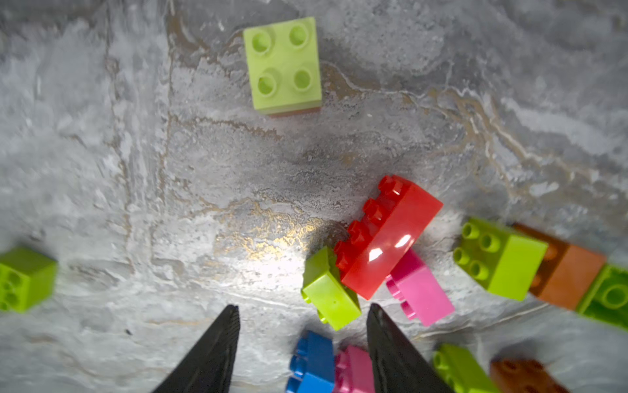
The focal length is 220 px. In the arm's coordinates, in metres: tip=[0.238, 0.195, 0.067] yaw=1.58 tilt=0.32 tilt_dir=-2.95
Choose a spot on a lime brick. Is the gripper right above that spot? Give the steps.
Lime brick: at (331, 293)
Spot straight below the gripper: (309, 278)
Error right in the picture ≈ 0.013 m
Error up in the picture ≈ -0.006 m
Picture right, in the arm's axes = (cos(yaw), sin(yaw)) = (cos(1.58), sin(1.58)) = (-0.009, 1.000)
Picture up, in the arm's axes = (-sin(yaw), cos(yaw)) = (-1.000, -0.009)
Move = error right × picture right + error up × picture up = 0.013 × (-0.009, 1.000) + (-0.006) × (-1.000, -0.009) = (0.006, 0.013) m
Goal = tip + move = (0.238, 0.195) + (0.006, 0.013) = (0.244, 0.208) m
Distance to move = √(0.006² + 0.013²) = 0.014 m
Lined up (within 0.02 m)? 0.014 < 0.02, so yes
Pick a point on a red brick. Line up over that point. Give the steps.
Red brick: at (384, 245)
Spot straight below the gripper: (309, 278)
Error right in the picture ≈ 0.040 m
Error up in the picture ≈ 0.022 m
Picture right, in the arm's axes = (cos(yaw), sin(yaw)) = (cos(1.58), sin(1.58)) = (-0.009, 1.000)
Picture up, in the arm's axes = (-sin(yaw), cos(yaw)) = (-1.000, -0.009)
Move = error right × picture right + error up × picture up = 0.040 × (-0.009, 1.000) + 0.022 × (-1.000, -0.009) = (-0.022, 0.040) m
Goal = tip + move = (0.238, 0.195) + (-0.022, 0.040) = (0.216, 0.235) m
Distance to move = √((-0.022)² + 0.040²) = 0.046 m
Lined up to begin with (within 0.02 m)? 0.046 ≥ 0.02, so no
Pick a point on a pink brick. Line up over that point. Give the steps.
Pink brick: at (422, 293)
Spot straight below the gripper: (309, 278)
Error right in the picture ≈ 0.062 m
Error up in the picture ≈ -0.005 m
Picture right, in the arm's axes = (cos(yaw), sin(yaw)) = (cos(1.58), sin(1.58)) = (-0.009, 1.000)
Picture up, in the arm's axes = (-sin(yaw), cos(yaw)) = (-1.000, -0.009)
Move = error right × picture right + error up × picture up = 0.062 × (-0.009, 1.000) + (-0.005) × (-1.000, -0.009) = (0.004, 0.062) m
Goal = tip + move = (0.238, 0.195) + (0.004, 0.062) = (0.242, 0.257) m
Distance to move = √(0.004² + 0.062²) = 0.062 m
Lined up to begin with (within 0.02 m)? 0.062 ≥ 0.02, so no
